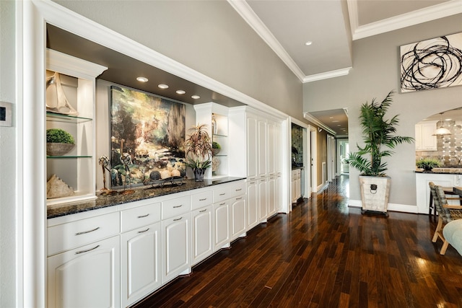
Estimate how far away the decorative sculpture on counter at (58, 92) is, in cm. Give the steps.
Opposite edges: (47, 70), (68, 114)
True size ≈ 40.3 cm
Size in the image = √((68 - 47)² + (114 - 70)²) = 49 px
Focal length ≈ 210 px
Distance from the camera = focal length × true size / size in the image = 210 × 40.3 / 49 = 172.7 cm
